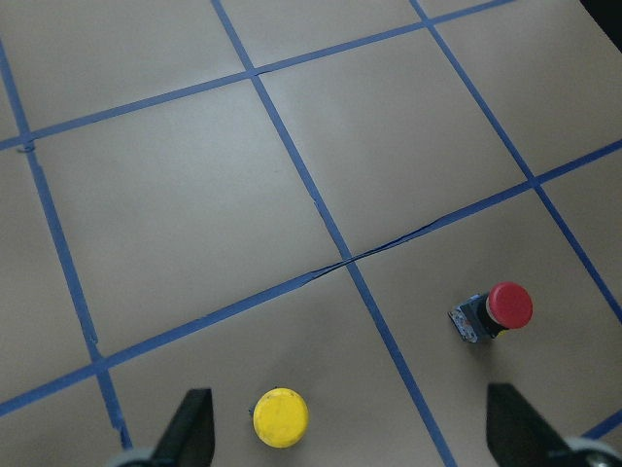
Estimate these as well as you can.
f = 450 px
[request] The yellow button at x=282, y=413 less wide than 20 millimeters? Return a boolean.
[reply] false
